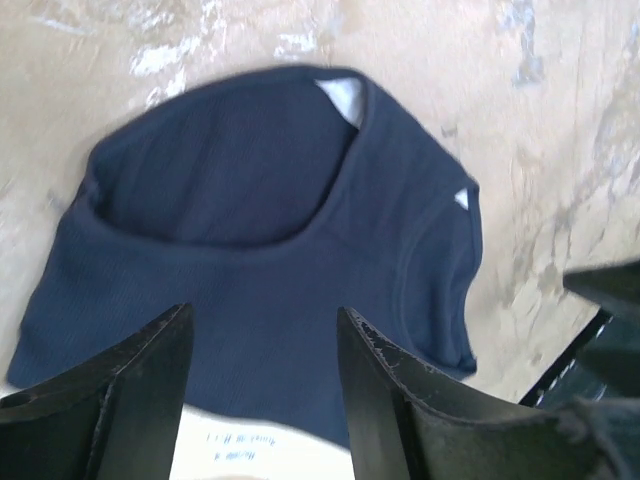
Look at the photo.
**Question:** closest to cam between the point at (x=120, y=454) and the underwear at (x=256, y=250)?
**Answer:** the point at (x=120, y=454)

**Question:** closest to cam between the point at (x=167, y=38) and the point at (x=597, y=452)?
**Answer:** the point at (x=597, y=452)

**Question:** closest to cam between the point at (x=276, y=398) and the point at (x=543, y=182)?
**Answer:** the point at (x=276, y=398)

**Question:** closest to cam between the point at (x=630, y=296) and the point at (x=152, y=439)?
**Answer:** the point at (x=152, y=439)

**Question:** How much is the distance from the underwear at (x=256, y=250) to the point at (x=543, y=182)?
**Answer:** 236 mm

